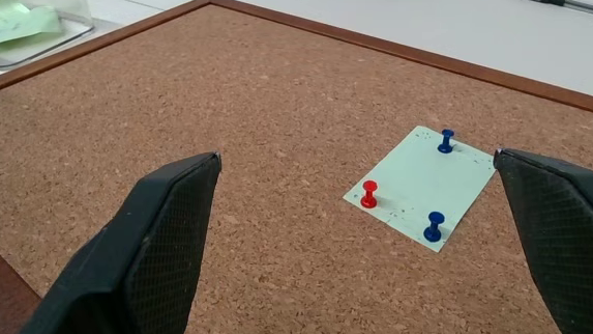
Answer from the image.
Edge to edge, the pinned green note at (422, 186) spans 4.9 centimetres.
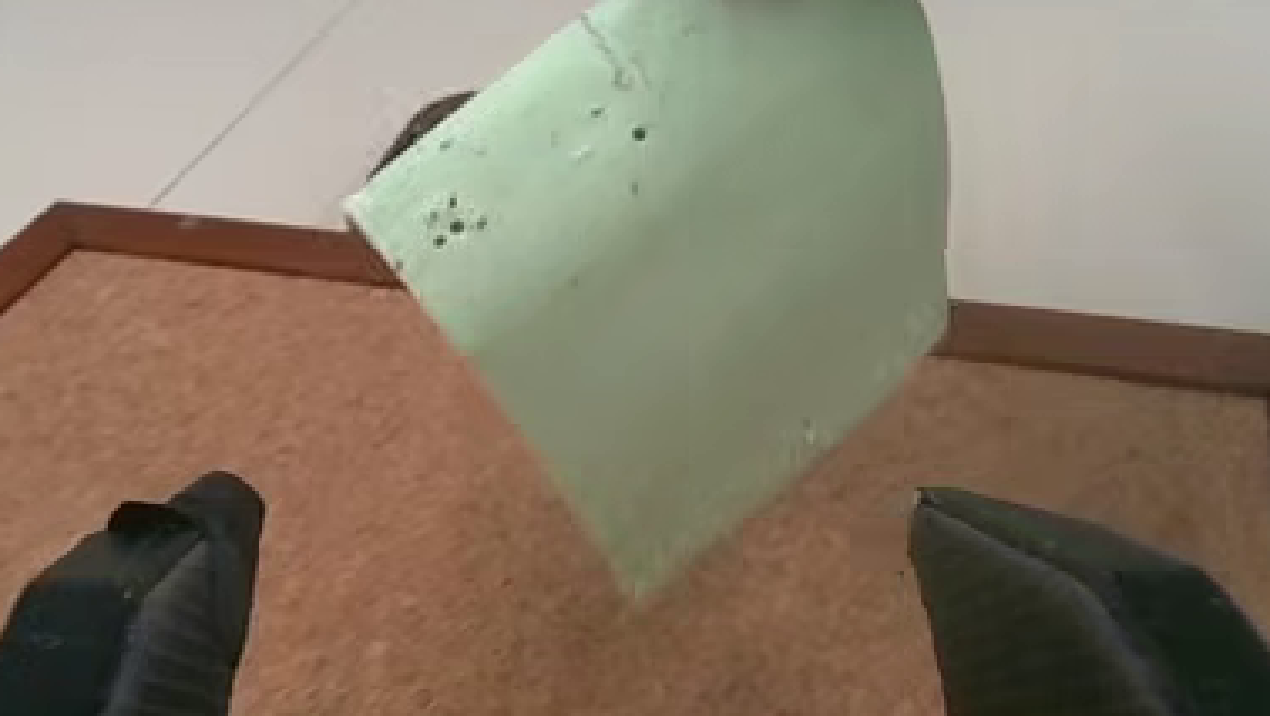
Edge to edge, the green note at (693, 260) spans 5.2 centimetres.
